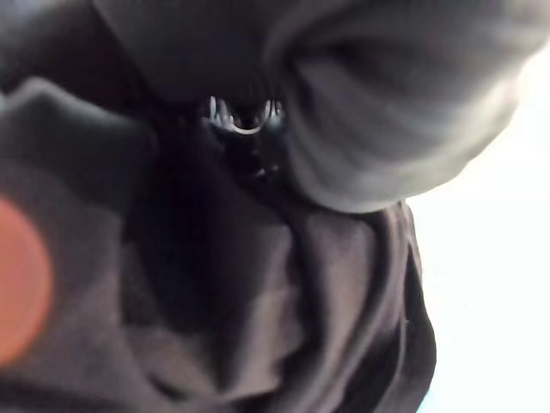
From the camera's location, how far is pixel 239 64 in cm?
5.5

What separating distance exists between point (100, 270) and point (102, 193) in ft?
0.06

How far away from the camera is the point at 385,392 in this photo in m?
0.09

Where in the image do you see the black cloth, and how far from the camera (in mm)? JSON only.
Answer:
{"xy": [258, 327], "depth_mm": 66}

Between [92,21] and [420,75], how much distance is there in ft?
0.22

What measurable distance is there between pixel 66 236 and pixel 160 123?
0.03 meters

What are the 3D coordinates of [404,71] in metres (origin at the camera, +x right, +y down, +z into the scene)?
(0.021, -0.024, 0.044)

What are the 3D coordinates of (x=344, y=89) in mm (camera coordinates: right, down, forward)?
(12, -24, 50)

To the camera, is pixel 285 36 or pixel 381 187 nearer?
pixel 285 36

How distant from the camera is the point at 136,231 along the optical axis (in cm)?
6.0

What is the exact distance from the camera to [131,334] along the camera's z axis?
2.18 inches

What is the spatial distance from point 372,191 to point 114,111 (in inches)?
2.76

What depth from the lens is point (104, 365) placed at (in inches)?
1.98

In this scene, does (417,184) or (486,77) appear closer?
(486,77)

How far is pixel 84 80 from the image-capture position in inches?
2.48

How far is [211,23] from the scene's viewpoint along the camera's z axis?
4.8 centimetres

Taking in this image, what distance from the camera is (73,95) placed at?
2.55 inches

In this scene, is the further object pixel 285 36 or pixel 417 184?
pixel 417 184
